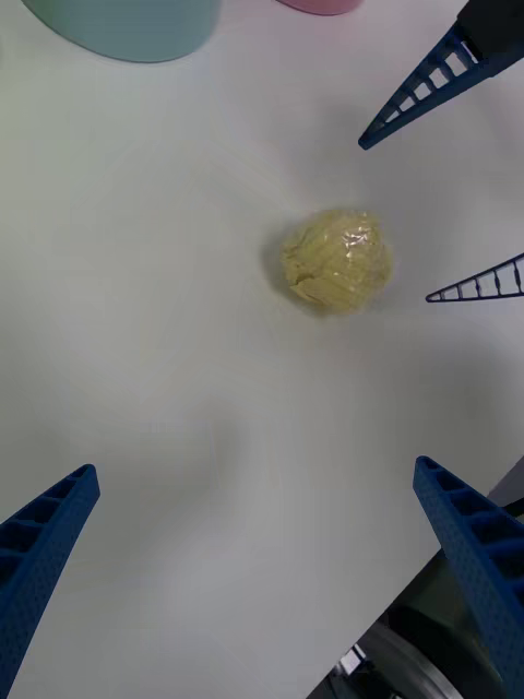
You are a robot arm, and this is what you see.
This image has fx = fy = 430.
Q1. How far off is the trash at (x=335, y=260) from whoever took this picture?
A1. about 25.3 cm

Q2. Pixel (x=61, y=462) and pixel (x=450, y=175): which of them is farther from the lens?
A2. pixel (x=450, y=175)

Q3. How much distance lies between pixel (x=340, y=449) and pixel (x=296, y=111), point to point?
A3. about 26.7 cm

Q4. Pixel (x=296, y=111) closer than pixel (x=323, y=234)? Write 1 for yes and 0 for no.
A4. 0

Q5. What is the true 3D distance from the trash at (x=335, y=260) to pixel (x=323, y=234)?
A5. about 1.7 cm

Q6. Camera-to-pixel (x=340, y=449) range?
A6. about 28.2 cm

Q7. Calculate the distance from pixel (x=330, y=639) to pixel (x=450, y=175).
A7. about 38.1 cm

